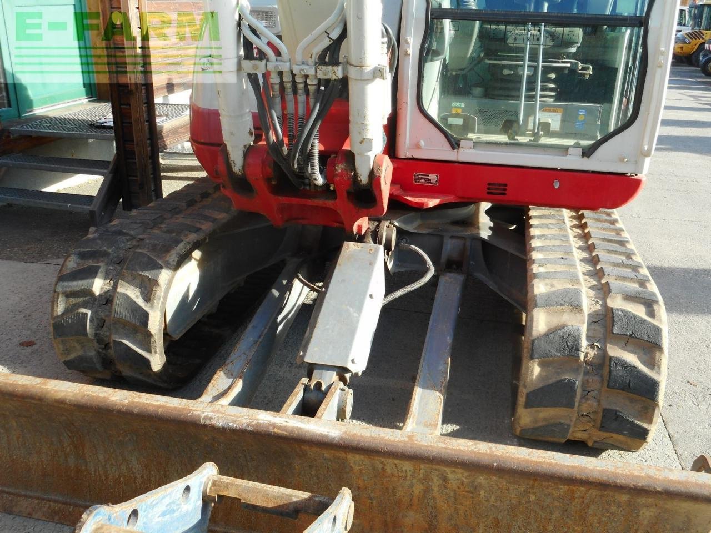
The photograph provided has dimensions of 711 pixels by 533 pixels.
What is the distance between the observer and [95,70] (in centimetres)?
809

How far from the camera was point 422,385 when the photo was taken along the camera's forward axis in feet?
10.6

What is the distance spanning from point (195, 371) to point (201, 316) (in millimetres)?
379

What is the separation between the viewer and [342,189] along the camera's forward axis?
3217 millimetres

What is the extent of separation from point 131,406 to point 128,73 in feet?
12.8

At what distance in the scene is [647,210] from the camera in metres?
7.62

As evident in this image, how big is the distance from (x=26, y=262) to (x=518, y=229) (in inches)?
154

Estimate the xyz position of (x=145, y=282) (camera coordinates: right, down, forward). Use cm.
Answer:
(-102, 8, 331)

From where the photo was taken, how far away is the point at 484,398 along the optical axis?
12.8ft

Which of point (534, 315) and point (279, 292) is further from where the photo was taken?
point (279, 292)

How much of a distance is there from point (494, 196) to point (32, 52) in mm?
5621

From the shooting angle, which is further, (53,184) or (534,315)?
(53,184)

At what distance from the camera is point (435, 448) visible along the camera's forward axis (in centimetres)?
230

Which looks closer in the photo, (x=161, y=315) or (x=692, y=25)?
(x=161, y=315)

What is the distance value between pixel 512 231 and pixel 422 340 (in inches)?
36.2

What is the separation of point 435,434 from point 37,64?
630 cm

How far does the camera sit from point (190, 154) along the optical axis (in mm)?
9133

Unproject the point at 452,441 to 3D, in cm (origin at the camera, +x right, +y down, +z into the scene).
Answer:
(34, 60, 236)

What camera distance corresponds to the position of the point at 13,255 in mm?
5715

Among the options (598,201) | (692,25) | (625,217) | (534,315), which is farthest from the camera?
(692,25)

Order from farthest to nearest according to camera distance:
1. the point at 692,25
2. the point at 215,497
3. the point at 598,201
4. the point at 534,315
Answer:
the point at 692,25, the point at 598,201, the point at 534,315, the point at 215,497

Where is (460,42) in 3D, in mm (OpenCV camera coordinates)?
(532, -1138, 3463)

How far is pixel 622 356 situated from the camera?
2.93m
